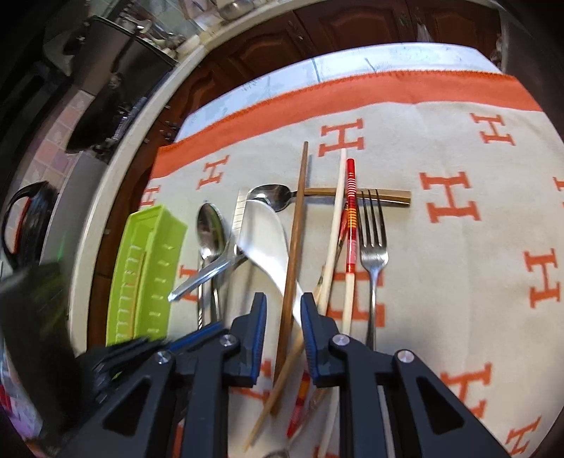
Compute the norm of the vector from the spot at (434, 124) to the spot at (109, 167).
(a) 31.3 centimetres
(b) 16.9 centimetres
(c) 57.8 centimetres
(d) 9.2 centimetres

(c)

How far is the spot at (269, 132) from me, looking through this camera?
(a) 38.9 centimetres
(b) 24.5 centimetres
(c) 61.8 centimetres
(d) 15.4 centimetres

(b)

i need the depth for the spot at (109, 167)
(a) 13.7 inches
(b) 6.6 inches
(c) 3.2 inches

(a)

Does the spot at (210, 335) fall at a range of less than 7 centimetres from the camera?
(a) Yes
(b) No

(b)

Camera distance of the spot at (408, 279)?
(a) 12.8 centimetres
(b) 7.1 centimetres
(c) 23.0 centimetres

(a)

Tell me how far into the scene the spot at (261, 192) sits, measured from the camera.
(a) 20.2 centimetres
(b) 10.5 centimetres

(a)

